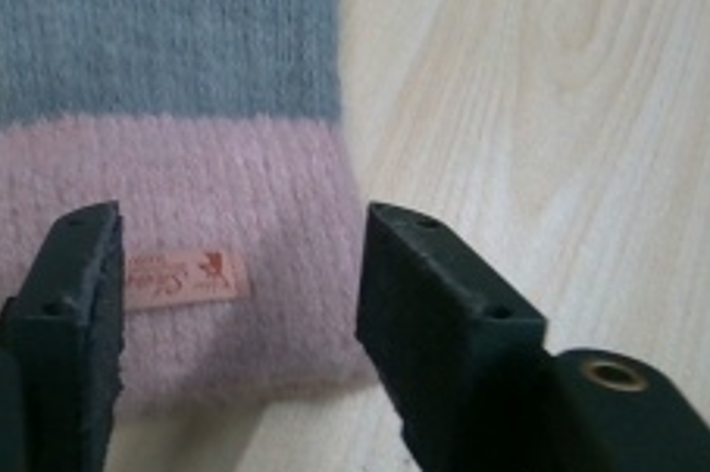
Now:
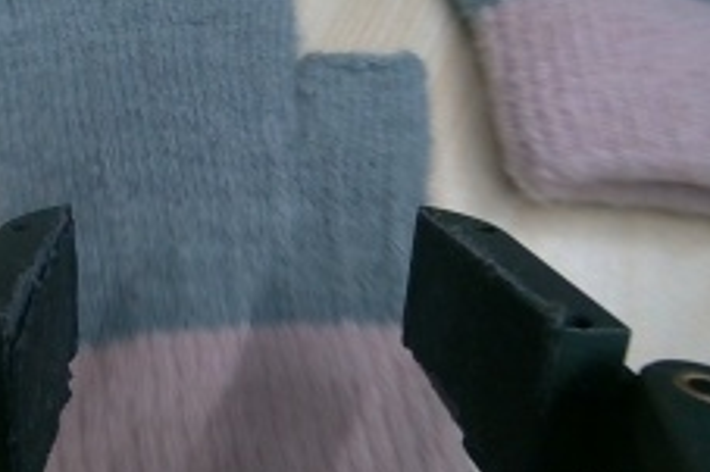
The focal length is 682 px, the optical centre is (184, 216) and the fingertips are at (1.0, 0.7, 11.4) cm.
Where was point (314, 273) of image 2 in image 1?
[232, 80]
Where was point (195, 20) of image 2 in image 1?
out of view
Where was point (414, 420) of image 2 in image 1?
[319, 193]
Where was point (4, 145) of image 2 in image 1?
out of view
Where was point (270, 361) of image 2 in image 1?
[190, 144]
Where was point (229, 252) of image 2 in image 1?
[153, 57]
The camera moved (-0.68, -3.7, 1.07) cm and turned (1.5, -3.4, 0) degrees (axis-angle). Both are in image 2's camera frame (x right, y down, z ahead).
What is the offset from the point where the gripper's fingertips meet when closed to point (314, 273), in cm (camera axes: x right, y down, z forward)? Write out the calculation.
Match in image 1: (232, 80)
Lens distortion: small
With the camera's turn undone = (232, 80) rotated by (-1.5, 3.4, 0) degrees = (273, 98)
Parallax in y = 98 - 273 = -175 px
Pixels from centre = 98 - 216 = -118 px
Depth = (focal length * move down - pixels from centre * move ahead) / parallax = (682 * (-3.7) - (-118) * 1.07) / (-175) = (-2523.4 - (-126.26)) / (-175) = -2397.14 / (-175) = 13.7 cm
Right of the camera = (x - centre x) * depth / focal length = (314 - 184) * 13.7 / 682 = 2.6 cm
Down from the camera = (y - centre y) * depth / focal length = (273 - 216) * 13.7 / 682 = 1.1 cm
Offset = (right, down, depth) - fingertips = (2.6, 1.1, 13.7) - (1.0, 0.7, 11.4) = (1.6, 0.4, 2.3) cm
Between the fingers? no
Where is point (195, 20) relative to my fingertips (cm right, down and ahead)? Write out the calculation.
Match in image 1: out of view, so can't triangulate
Estimated depth: about 16.1 cm
Right of the camera = (x - centre x) * depth / focal length = (195 - 184) * 16.1 / 682 = 0.3 cm
Down from the camera = (y - centre y) * depth / focal length = (20 - 216) * 16.1 / 682 = -4.6 cm
Offset = (right, down, depth) - fingertips = (0.3, -4.6, 16.1) - (1.0, 0.7, 11.4) = (-0.7, -5.3, 4.7) cm
Between the fingers? no
